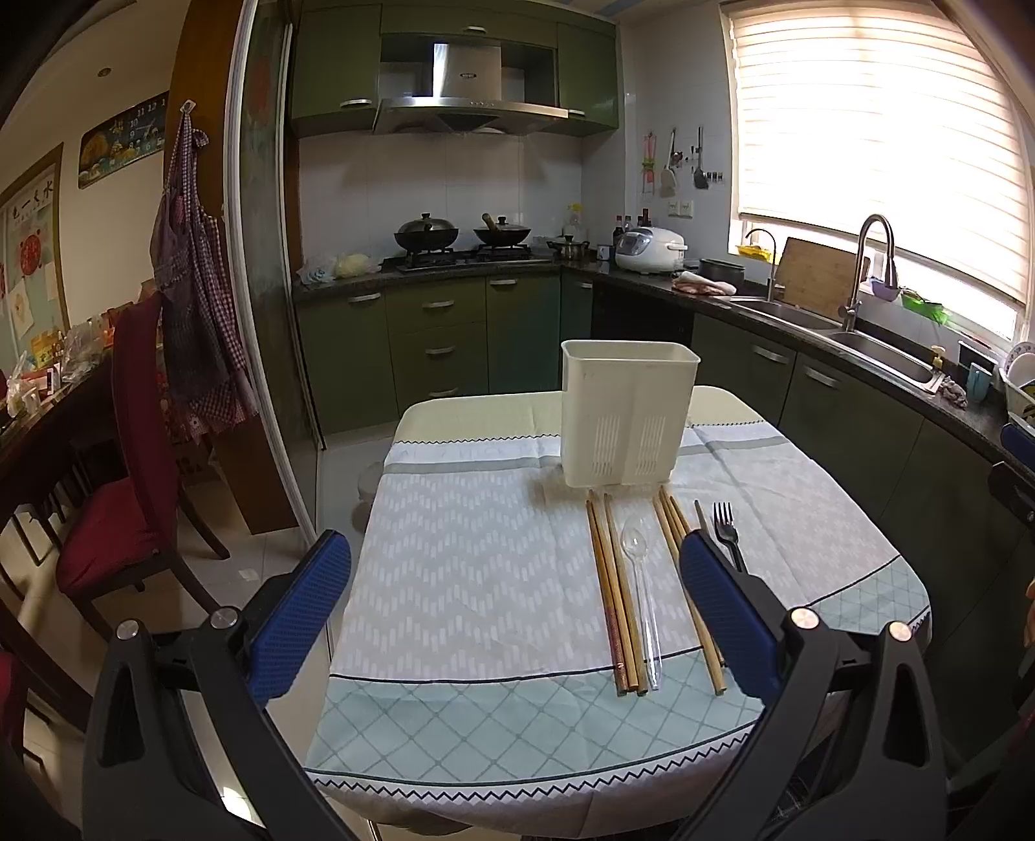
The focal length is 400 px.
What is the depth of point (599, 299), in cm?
164.8
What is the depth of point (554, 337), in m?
2.05
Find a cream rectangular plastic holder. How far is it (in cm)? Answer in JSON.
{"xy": [627, 393], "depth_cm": 39.7}
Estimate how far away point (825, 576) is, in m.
0.30
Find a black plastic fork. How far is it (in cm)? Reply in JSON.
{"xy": [720, 512], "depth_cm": 40.4}
